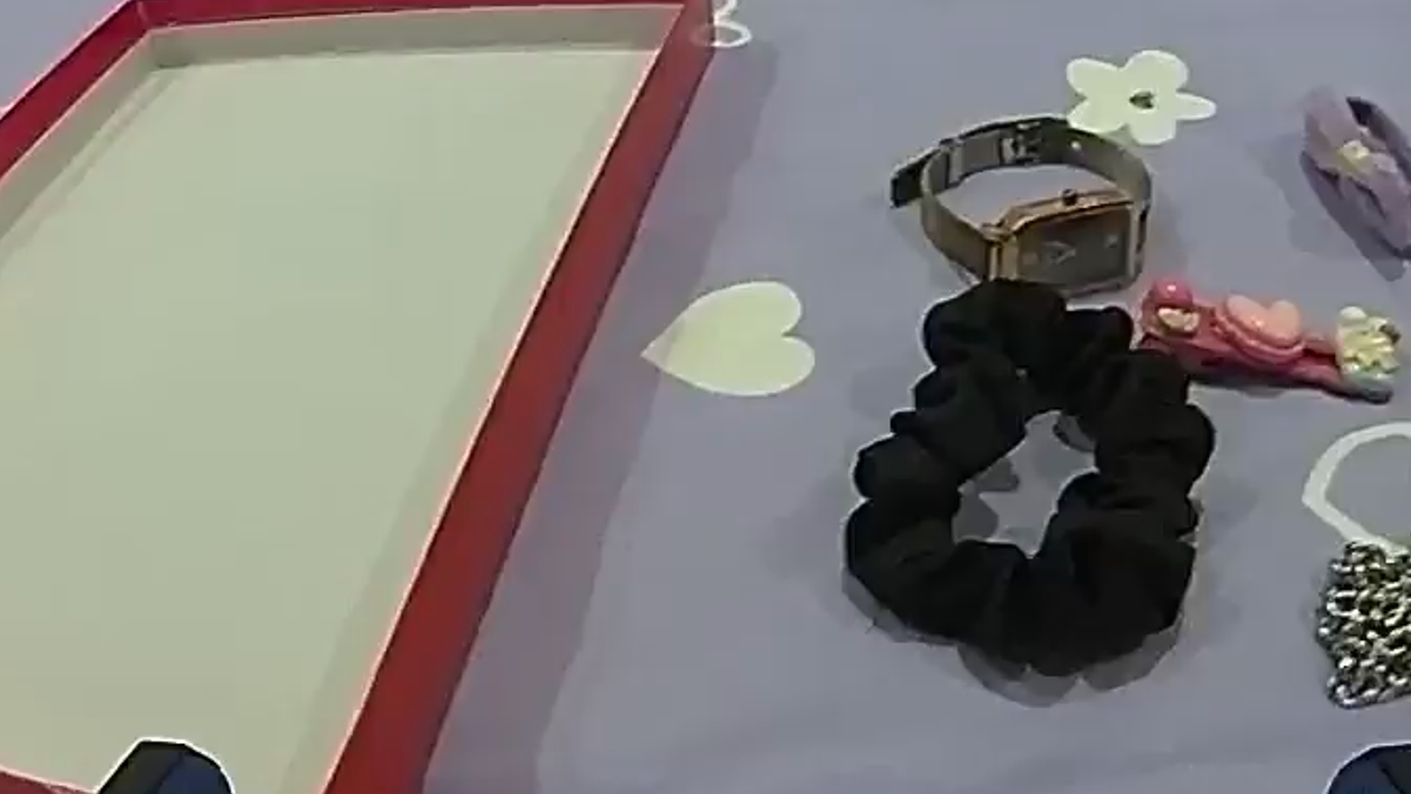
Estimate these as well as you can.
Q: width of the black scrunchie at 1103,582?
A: Approx. 56 mm.
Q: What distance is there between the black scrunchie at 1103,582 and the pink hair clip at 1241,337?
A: Approx. 84 mm.
